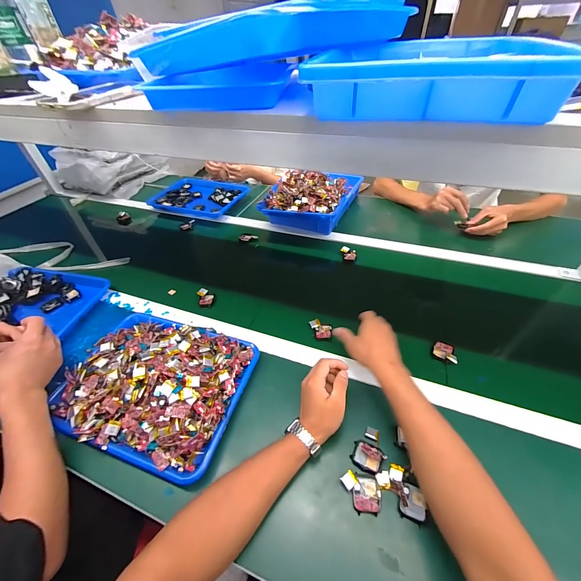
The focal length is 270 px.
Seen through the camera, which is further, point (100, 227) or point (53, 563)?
point (100, 227)

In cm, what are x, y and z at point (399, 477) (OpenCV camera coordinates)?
(15.7, 26.9, 38.9)

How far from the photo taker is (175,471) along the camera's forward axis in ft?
1.320

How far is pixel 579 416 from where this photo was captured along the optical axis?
44.5 cm

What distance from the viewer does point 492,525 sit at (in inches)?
10.77

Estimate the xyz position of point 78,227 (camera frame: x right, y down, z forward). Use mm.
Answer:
(-969, -288, 1240)

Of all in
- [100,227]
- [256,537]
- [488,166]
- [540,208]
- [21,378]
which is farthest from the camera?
[100,227]

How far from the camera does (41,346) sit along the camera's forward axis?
436 mm

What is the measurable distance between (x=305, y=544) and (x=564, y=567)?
1.067 feet

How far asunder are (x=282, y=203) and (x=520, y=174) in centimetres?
60.4

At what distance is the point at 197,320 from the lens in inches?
22.83

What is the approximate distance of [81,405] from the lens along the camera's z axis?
0.456 m

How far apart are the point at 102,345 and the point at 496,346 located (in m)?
1.116

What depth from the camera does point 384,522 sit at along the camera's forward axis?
0.363 meters

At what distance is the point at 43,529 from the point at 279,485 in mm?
308

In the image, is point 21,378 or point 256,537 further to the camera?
point 21,378

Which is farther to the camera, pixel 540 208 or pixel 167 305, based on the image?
pixel 540 208

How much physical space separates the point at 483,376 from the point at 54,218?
1.603 m

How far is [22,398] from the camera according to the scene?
403 millimetres

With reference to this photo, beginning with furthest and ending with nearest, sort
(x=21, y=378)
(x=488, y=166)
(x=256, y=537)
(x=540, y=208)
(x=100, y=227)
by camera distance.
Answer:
1. (x=100, y=227)
2. (x=540, y=208)
3. (x=21, y=378)
4. (x=256, y=537)
5. (x=488, y=166)

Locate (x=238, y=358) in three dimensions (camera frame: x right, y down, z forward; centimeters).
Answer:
(-9.9, 13.0, 51.6)

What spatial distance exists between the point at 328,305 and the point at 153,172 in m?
0.978

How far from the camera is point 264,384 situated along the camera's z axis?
49.5 cm
